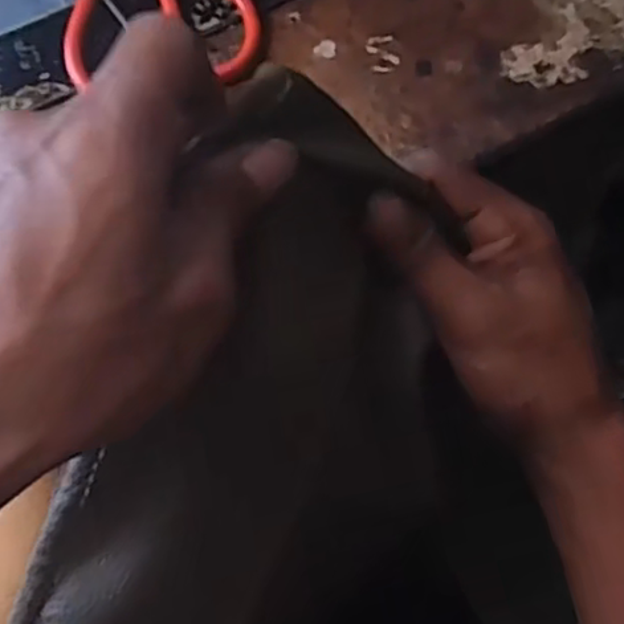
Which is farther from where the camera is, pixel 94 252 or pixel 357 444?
pixel 357 444

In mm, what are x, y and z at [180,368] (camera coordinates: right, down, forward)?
(-32, 13, 212)

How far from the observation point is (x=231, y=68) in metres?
0.44

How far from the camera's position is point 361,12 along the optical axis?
17.97 inches

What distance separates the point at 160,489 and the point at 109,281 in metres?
0.09

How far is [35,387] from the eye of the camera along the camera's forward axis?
0.19m

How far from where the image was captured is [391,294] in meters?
0.29

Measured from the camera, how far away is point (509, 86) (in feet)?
1.41

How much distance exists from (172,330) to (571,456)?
6.93 inches

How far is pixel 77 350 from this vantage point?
197mm

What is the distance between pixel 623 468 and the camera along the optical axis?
1.001 ft

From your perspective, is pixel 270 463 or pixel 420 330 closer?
pixel 270 463

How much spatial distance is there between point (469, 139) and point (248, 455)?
9.19 inches

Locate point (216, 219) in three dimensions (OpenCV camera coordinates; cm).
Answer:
(-2.6, -2.6, 22.9)

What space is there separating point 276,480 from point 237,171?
0.10m

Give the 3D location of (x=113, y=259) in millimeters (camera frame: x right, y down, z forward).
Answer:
(-46, -13, 198)

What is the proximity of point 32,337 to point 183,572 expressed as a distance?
110 mm

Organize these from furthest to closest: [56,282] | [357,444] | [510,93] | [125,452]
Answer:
[510,93]
[357,444]
[125,452]
[56,282]

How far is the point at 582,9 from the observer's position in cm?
44.1

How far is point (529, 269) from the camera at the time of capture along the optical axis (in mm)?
301

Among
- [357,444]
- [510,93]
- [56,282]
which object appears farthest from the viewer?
[510,93]

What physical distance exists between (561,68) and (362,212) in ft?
0.71

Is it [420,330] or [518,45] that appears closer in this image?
[420,330]
